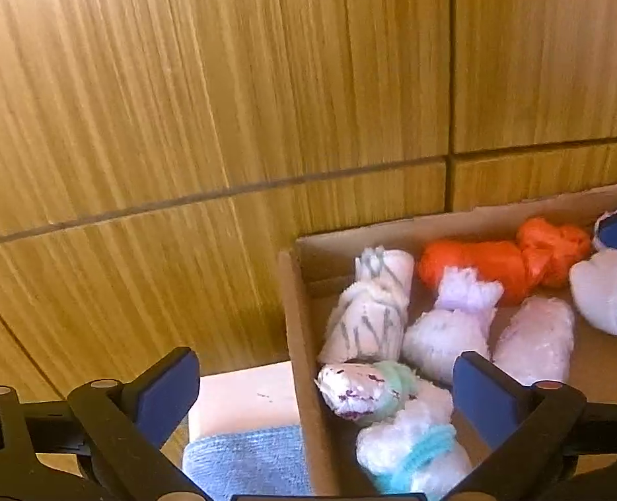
Q1. Point (x=187, y=313) vs the blue-grey cloth near (x=252, y=465): how much deeper into the scene is the first? Reply in plain English.
A1. Along the viewing axis, point (x=187, y=313) lies beyond the blue-grey cloth near (x=252, y=465) by 10.0 cm.

Q2. Point (x=168, y=244) vs point (x=516, y=72): how much deeper into the scene is the first? Reply in plain English.
A2. Along the viewing axis, point (x=168, y=244) lies beyond point (x=516, y=72) by 4.4 cm.

Q3. Point (x=557, y=249) vs point (x=298, y=472): how much deeper into the scene is the first? Reply in plain English.
A3. Along the viewing axis, point (x=557, y=249) lies beyond point (x=298, y=472) by 5.8 cm.

Q4. Point (x=254, y=447) vs point (x=95, y=458): how much deeper into the scene is the first? Reply in plain English.
A4. Along the viewing axis, point (x=254, y=447) lies beyond point (x=95, y=458) by 18.1 cm.

Q5. How far would I have to move to get from point (x=557, y=249) to the blue-grey cloth near (x=252, y=465) in a straight line? Reply in plain English.
A5. The distance from point (x=557, y=249) to the blue-grey cloth near (x=252, y=465) is 23.4 cm.

